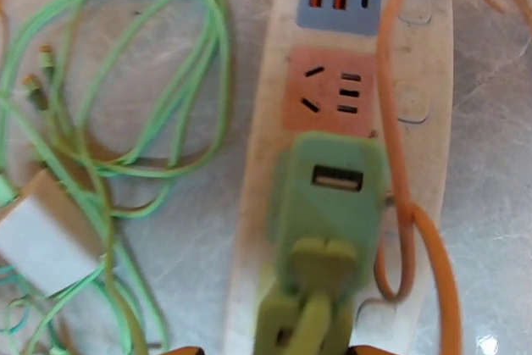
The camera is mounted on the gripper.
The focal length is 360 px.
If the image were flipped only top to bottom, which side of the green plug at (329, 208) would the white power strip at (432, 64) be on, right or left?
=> right
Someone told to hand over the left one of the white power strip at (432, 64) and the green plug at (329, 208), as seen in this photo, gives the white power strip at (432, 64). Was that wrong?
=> yes
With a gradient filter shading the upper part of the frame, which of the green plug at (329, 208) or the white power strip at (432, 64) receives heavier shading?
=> the white power strip
